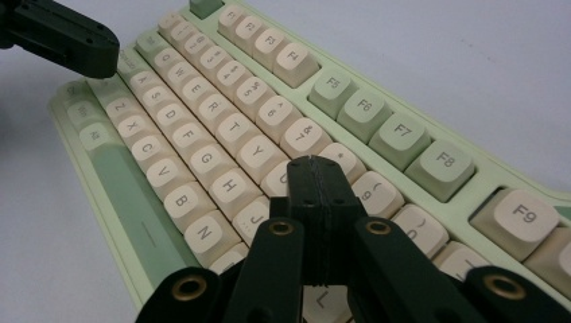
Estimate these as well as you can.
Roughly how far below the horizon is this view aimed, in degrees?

57

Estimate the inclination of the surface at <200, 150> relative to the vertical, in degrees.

88

